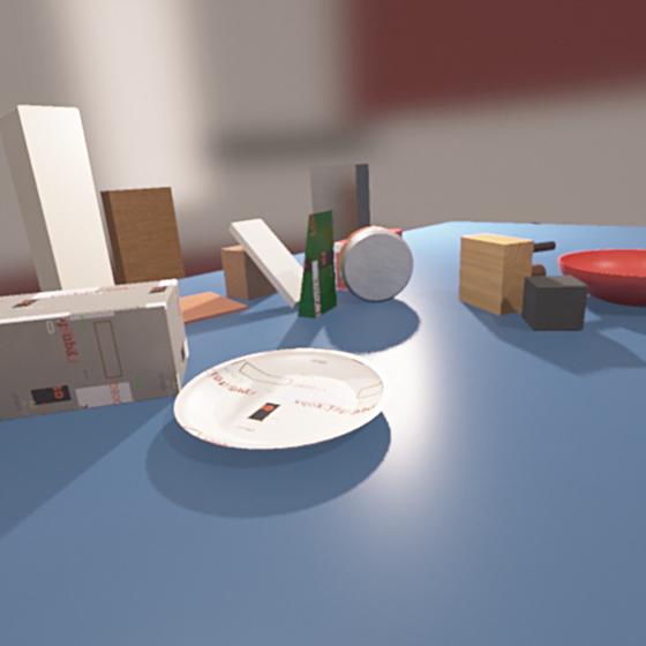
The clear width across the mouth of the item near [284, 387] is 130 mm.
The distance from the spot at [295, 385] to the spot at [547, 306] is 239 mm.
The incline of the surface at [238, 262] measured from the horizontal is 89 degrees.
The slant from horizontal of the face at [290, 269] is 40 degrees.
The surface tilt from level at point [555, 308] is 90 degrees.
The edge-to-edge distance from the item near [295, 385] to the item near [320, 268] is 126 mm.
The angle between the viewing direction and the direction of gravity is 72 degrees.
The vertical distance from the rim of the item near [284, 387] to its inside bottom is 11 mm.
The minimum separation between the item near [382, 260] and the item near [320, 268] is 6 mm.
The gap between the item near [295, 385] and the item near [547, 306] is 176 mm.
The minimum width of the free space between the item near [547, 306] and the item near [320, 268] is 197 mm.
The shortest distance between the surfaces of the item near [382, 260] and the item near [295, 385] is 173 mm.
